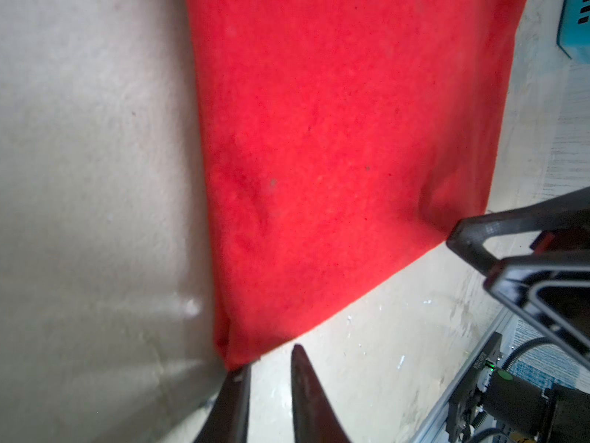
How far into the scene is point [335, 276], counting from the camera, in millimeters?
I'd estimate 114 mm.
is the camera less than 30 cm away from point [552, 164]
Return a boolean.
False
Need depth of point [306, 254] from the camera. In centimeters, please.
Estimated at 10 cm.
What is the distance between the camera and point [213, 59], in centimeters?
6 cm, roughly.
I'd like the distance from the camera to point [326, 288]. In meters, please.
Approximately 0.11 m.
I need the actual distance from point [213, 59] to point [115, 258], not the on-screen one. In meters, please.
Close to 0.05 m.
